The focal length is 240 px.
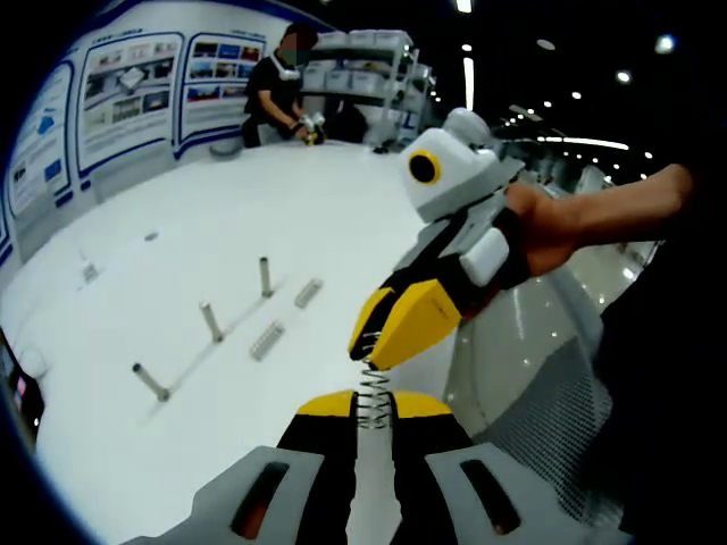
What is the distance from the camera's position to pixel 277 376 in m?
0.22

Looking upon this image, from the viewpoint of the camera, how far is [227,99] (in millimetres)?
1565

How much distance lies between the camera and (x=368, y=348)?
12.3cm

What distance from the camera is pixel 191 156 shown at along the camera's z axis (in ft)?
5.16

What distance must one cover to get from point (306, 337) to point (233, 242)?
24.6 centimetres

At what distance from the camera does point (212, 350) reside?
22.1 centimetres

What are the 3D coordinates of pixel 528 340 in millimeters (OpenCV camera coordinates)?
(194, 74, 235)

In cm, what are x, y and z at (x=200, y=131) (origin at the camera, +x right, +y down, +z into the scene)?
(-154.0, -135.9, 151.1)

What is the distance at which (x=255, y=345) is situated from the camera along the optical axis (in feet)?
0.76

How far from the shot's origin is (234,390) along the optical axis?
19.4cm

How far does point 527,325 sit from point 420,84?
11.443 ft

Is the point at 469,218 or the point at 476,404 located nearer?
the point at 469,218

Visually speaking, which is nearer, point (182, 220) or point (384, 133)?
point (182, 220)

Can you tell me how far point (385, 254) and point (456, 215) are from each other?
267 mm

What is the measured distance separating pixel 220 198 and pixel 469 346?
650 millimetres

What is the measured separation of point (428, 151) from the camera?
0.487 feet

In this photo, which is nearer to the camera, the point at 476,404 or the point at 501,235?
the point at 501,235
